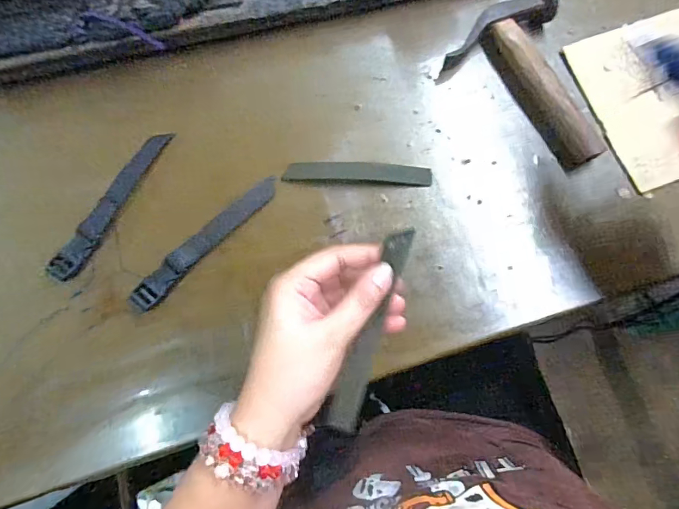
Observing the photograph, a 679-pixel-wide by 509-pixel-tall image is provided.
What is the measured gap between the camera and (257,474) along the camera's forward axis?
0.770 feet

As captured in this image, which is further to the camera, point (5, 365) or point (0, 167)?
point (0, 167)

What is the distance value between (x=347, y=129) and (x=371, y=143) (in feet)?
0.084

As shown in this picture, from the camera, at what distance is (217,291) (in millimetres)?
357

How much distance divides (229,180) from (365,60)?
16.9 centimetres

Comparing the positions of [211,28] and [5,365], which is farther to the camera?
[211,28]

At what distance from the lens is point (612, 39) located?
1.323 ft

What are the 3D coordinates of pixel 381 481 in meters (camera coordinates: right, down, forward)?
(0.032, 0.170, 0.319)

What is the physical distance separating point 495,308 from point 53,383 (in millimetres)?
357

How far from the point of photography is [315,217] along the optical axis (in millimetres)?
370

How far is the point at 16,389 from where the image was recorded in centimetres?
33.4

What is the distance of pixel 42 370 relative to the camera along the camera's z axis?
1.109ft

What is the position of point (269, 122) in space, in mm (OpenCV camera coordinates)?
(-64, -120, 391)

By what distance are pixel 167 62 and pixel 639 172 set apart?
435 mm

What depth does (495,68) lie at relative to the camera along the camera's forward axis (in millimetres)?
398

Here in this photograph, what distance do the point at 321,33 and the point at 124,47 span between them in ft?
0.564

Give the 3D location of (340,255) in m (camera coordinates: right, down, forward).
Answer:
(0.001, 0.000, 0.267)

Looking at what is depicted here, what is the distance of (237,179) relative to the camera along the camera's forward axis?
377 millimetres

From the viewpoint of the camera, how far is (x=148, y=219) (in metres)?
0.363

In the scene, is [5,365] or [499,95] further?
[499,95]

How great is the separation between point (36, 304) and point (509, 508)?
0.368 meters
